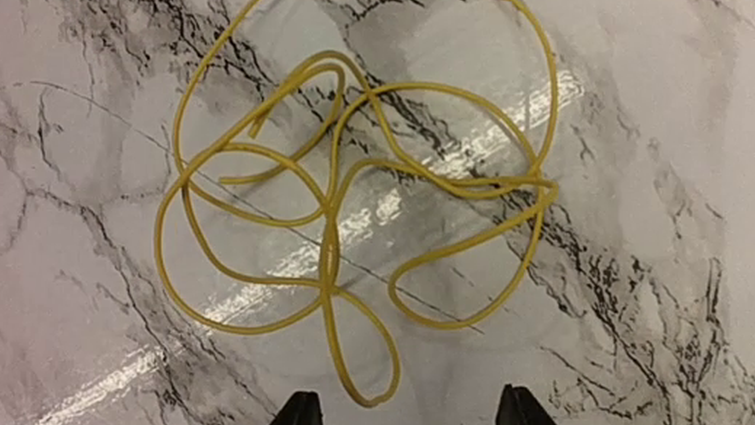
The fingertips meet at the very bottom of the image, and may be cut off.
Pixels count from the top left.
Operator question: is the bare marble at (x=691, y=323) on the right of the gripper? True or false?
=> true
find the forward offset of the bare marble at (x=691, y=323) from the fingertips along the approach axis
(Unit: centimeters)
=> About 4.0 cm along the axis.
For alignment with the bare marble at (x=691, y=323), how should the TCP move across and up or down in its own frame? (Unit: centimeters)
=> It's 9.1 cm to the right and 2.0 cm down.
